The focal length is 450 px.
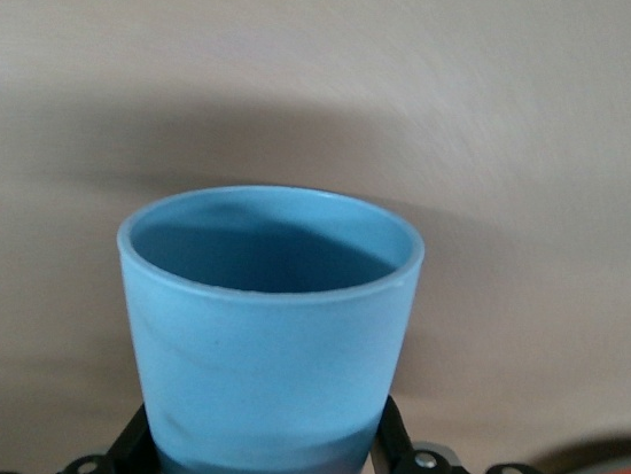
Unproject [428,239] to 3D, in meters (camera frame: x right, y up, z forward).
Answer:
(0.042, -0.001, 0.168)

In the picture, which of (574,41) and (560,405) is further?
(560,405)

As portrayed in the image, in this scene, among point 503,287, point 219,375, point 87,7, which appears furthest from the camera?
point 503,287

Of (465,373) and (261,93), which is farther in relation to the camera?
(465,373)

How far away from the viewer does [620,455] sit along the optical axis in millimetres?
191

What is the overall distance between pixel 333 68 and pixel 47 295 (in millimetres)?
142

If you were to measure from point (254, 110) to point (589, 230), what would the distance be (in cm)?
13.0

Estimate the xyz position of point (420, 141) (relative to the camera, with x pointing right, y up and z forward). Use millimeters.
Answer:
(37, 34, 160)

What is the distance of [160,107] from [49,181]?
5.2 cm

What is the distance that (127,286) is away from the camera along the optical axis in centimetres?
10.4

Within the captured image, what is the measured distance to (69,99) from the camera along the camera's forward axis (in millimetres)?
156

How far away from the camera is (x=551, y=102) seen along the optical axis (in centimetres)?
15.6

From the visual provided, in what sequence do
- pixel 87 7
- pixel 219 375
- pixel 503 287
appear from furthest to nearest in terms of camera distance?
pixel 503 287 > pixel 87 7 > pixel 219 375

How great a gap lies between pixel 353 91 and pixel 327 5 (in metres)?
0.029

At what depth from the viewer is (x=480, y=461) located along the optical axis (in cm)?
19.1

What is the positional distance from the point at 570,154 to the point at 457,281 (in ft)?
0.196

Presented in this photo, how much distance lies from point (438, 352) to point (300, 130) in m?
0.103

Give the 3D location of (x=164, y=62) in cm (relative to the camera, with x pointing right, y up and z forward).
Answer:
(-5.2, 6.1, 15.4)

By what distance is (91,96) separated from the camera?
6.15 inches

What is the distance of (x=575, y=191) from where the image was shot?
163 mm

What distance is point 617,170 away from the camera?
0.530 feet

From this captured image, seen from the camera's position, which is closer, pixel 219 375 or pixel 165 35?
pixel 219 375

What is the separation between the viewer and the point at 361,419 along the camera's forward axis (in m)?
0.115
